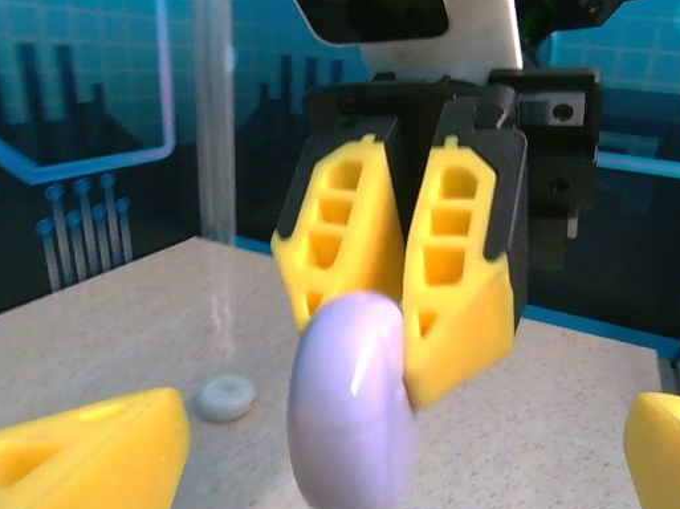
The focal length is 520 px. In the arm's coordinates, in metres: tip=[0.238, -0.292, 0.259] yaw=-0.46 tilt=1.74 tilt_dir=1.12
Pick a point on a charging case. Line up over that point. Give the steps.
Charging case: at (351, 410)
Spot straight below the gripper: (399, 478)
Gap right in the image ≈ -0.010 m
Gap up in the image ≈ 0.002 m
Image right, in the arm's axes = (cos(yaw), sin(yaw)) = (cos(-0.46), sin(-0.46)) = (0.896, -0.444)
Image up, in the arm's axes = (-sin(yaw), cos(yaw)) = (0.444, 0.896)
Move = gap right * image right + gap up * image up = -0.010 * (0.896, -0.444) + 0.002 * (0.444, 0.896) = (-0.008, 0.006) m
New position = tip + move = (0.238, -0.292) + (-0.008, 0.006) = (0.230, -0.286) m
Distance to move = sqrt((-0.008)^2 + 0.006^2) = 0.010 m
Lined up to begin with (within 0.02 m)? 0.010 < 0.02, so yes
